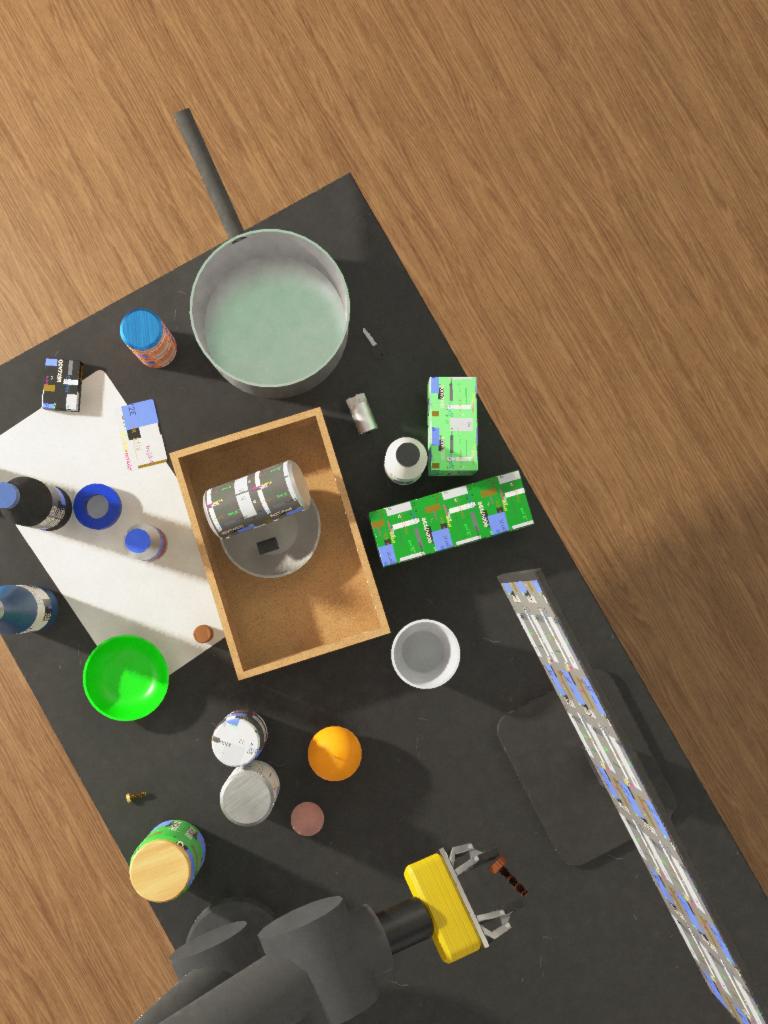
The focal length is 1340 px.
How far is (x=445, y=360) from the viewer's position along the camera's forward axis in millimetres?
1789

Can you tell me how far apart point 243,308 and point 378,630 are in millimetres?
467

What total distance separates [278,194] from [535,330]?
565 millimetres

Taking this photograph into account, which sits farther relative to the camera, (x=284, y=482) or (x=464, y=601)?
(x=464, y=601)

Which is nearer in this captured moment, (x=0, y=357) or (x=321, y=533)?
(x=321, y=533)

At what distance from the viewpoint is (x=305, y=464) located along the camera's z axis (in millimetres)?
1774

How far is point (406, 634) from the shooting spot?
1732 millimetres

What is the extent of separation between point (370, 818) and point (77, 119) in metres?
1.557

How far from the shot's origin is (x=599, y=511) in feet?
8.463

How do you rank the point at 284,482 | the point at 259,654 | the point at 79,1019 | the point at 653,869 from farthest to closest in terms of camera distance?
the point at 79,1019, the point at 259,654, the point at 284,482, the point at 653,869

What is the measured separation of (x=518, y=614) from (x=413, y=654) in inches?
8.56

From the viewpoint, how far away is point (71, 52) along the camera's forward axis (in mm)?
2616

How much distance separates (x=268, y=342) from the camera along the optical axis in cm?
178.2

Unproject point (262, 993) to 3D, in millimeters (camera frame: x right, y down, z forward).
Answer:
(-123, 489, 1361)

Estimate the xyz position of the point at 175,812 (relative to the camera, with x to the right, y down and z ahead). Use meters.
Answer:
(-0.271, 0.391, 1.745)

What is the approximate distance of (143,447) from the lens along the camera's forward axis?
177.3 cm

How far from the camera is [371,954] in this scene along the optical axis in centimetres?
141.7
